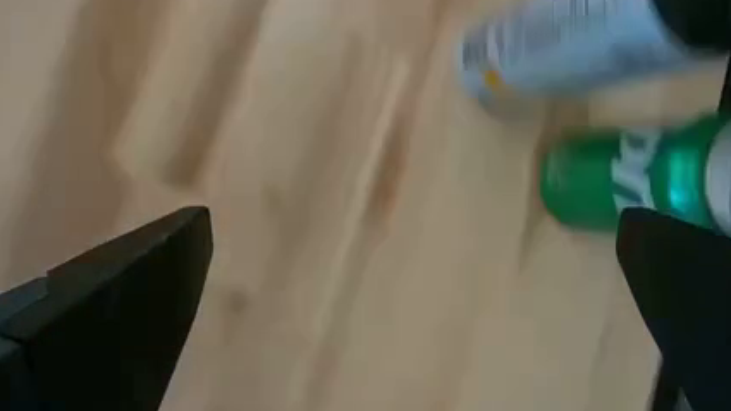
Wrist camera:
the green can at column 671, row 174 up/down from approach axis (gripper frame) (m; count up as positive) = -0.051
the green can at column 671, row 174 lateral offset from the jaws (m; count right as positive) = +0.131
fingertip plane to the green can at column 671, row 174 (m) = 0.144
